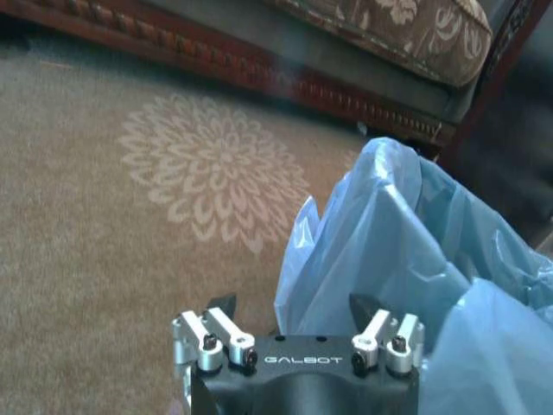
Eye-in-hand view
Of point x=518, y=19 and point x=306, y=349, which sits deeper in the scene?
point x=518, y=19

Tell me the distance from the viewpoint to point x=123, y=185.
around 19.4 in

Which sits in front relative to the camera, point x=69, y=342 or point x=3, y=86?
point x=69, y=342

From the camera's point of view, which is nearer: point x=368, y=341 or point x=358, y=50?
point x=368, y=341

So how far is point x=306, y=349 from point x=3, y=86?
around 27.1 in

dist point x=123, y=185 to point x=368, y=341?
around 19.3 in

